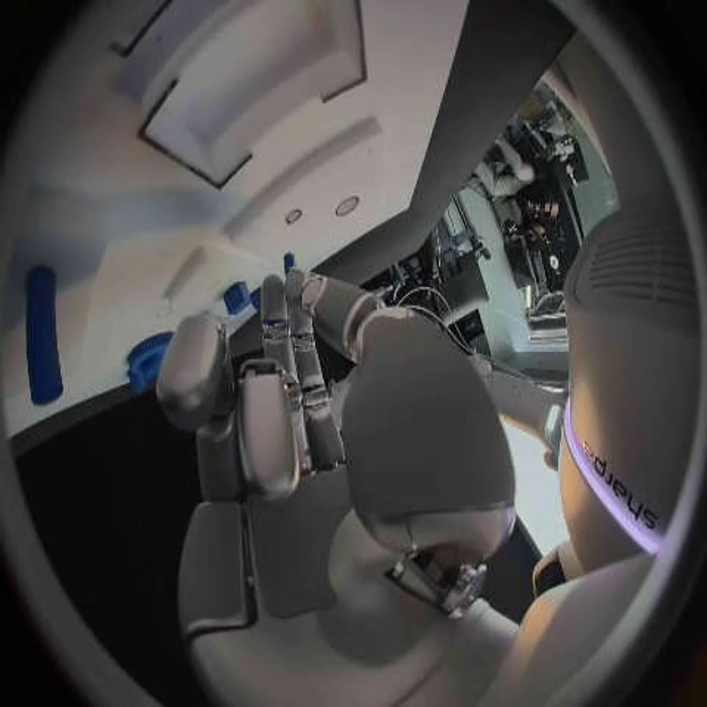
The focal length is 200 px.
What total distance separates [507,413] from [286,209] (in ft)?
1.682

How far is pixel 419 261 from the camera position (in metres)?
0.689

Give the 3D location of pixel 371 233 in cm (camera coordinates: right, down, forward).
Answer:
(3.3, -13.8, 26.9)

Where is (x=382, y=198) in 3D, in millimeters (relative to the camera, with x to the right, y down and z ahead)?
(34, -127, 180)

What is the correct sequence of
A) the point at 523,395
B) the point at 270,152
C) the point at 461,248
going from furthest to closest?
the point at 461,248, the point at 523,395, the point at 270,152

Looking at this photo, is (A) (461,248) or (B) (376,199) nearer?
(B) (376,199)

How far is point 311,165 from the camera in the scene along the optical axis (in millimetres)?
95

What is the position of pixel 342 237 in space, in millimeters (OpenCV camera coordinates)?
(-8, -109, 221)

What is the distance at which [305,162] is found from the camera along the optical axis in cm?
9.1

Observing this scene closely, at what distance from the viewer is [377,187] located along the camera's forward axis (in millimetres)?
158

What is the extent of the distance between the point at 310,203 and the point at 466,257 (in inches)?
62.09

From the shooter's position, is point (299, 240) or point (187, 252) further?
point (299, 240)

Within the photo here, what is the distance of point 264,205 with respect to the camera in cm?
10.4

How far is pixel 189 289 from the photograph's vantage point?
0.406ft

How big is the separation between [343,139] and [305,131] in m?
0.027

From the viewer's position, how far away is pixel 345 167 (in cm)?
11.1

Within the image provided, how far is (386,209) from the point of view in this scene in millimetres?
213

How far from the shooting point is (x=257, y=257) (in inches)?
5.96

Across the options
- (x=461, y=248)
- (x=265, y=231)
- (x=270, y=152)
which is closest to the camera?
(x=270, y=152)

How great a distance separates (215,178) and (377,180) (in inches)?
5.38

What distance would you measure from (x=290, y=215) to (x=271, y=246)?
34mm

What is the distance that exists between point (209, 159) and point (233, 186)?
0.039 meters

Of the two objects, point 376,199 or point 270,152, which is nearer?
point 270,152
